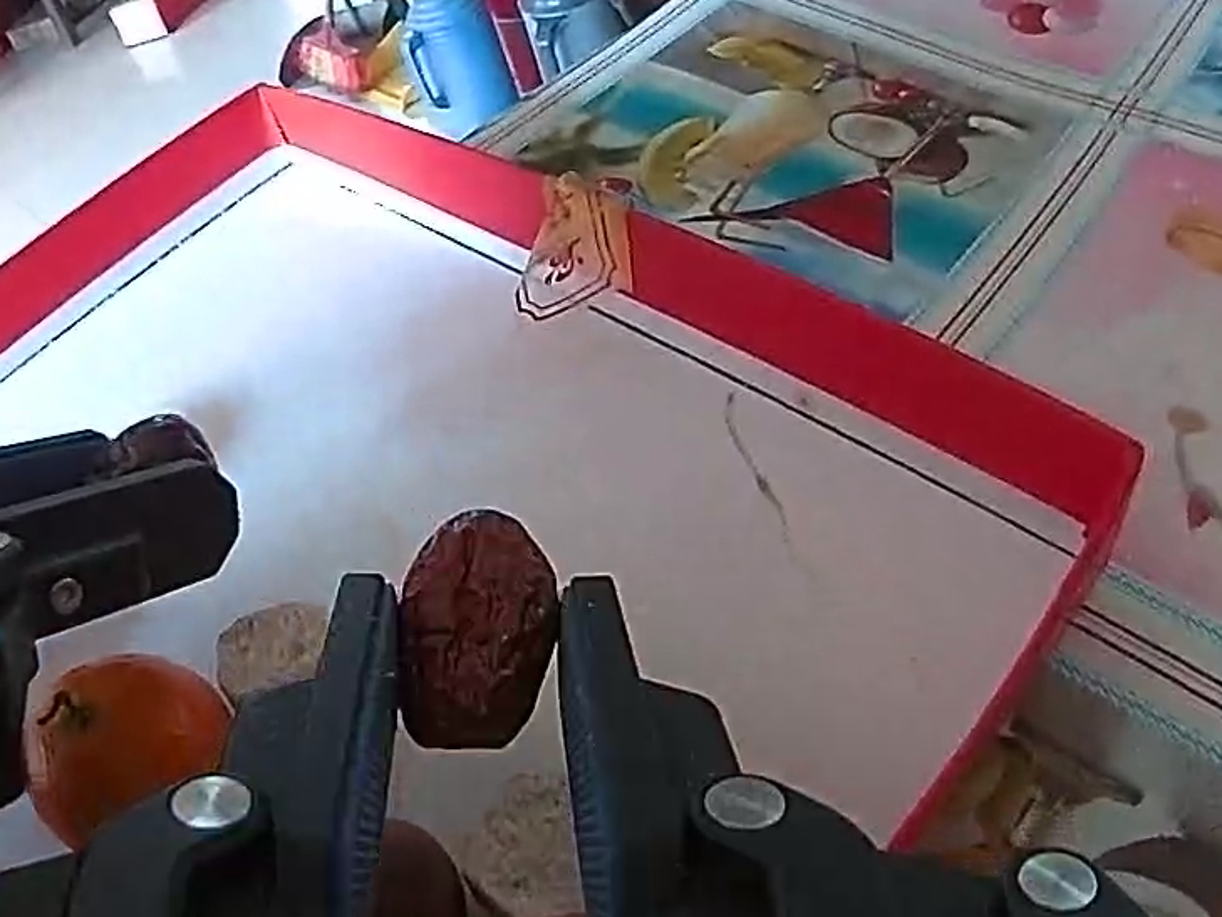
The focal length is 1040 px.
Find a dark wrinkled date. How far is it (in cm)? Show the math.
Pixel: (483, 599)
Edges: (479, 512), (479, 746)
Apparent span = 746 - 512 = 234 px
Physical span ≈ 2.7 cm
Distance = focal length · physical span / apparent span = 1040 · 2.7 / 234 = 12.0 cm
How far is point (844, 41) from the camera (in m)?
0.290
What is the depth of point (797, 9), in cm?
30.8
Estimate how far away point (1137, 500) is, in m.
0.157
